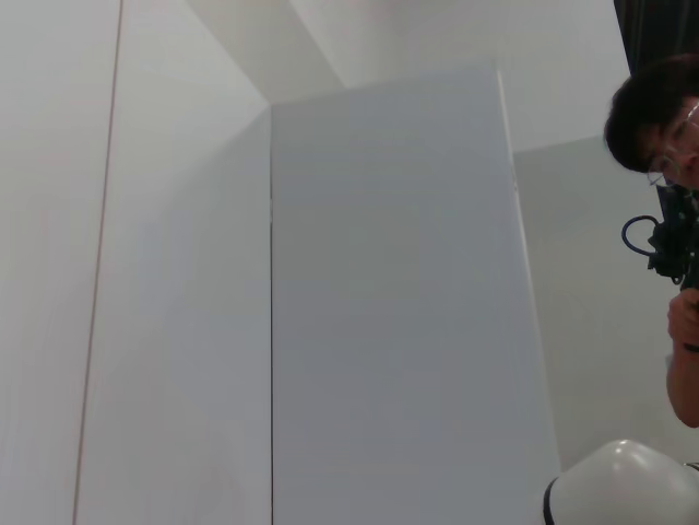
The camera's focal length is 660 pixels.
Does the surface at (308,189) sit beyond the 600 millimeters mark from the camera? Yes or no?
yes
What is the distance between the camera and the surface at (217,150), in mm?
933 millimeters
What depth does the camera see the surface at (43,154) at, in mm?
596 millimeters
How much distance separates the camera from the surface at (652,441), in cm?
175.3 centimeters
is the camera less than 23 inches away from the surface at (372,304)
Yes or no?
no
